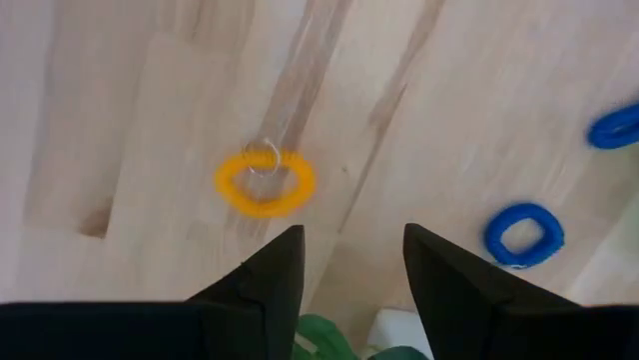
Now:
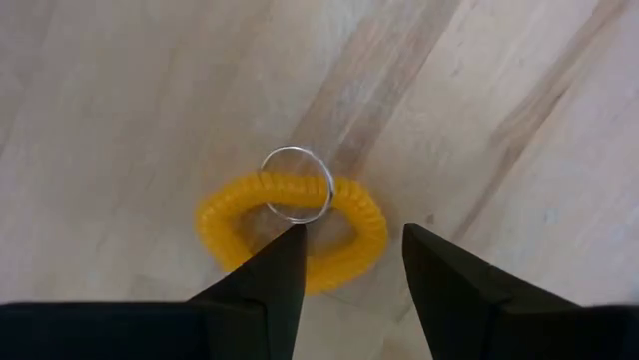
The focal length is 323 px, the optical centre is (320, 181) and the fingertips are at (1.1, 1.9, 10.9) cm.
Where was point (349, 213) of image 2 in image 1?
[295, 169]
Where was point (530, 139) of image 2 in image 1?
[390, 120]
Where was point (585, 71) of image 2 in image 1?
[413, 76]
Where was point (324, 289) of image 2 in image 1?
[282, 214]
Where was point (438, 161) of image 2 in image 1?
[341, 136]
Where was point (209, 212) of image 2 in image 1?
[219, 177]
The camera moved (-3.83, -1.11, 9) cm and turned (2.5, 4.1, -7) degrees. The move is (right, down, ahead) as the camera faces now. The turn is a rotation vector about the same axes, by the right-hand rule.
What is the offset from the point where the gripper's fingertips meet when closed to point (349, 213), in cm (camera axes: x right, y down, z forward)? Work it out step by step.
Match in image 1: (295, 169)
Lens distortion: small
With the camera's turn undone = (295, 169) rotated by (-2.5, -4.1, 7) degrees = (272, 179)
Parallax in x = 272 - 349 = -77 px
Pixels from centre = 272 - 320 = -48 px
Depth = (focal length × move right - pixels from centre × move ahead) / parallax = (323 × (-3.83) - (-48) × 9) / (-77) = (-1237.09 - (-432)) / (-77) = -805.09 / (-77) = 10.5 cm
Right of the camera = (x - centre x) × depth / focal length = (349 - 320) × 10.5 / 323 = 0.9 cm
Down from the camera = (y - centre y) × depth / focal length = (213 - 181) × 10.5 / 323 = 1.0 cm
From the fingertips = (right, down, depth) - fingertips = (0.9, 1.0, 10.5) - (1.1, 1.9, 10.9) = (-0.2, -0.9, -0.4) cm
If I closed now, would that point be between the fingertips? yes
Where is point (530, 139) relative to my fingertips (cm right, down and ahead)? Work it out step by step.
Match in image 1: (390, 120)
Lens distortion: small
With the camera's turn undone = (390, 120) rotated by (-2.5, -4.1, 7) degrees = (372, 143)
Parallax in x = 372 - 530 = -158 px
Pixels from centre = 372 - 320 = 52 px
Depth = (focal length × move right - pixels from centre × move ahead) / parallax = (323 × (-3.83) - 52 × 9) / (-158) = (-1237.09 - 468) / (-158) = -1705.09 / (-158) = 10.8 cm
Right of the camera = (x - centre x) × depth / focal length = (530 - 320) × 10.8 / 323 = 7.0 cm
Down from the camera = (y - centre y) × depth / focal length = (139 - 181) × 10.8 / 323 = -1.4 cm
From the fingertips = (right, down, depth) - fingertips = (7.0, -1.4, 10.8) - (1.1, 1.9, 10.9) = (5.9, -3.3, -0.1) cm
If I closed now, would that point be between the fingertips? no
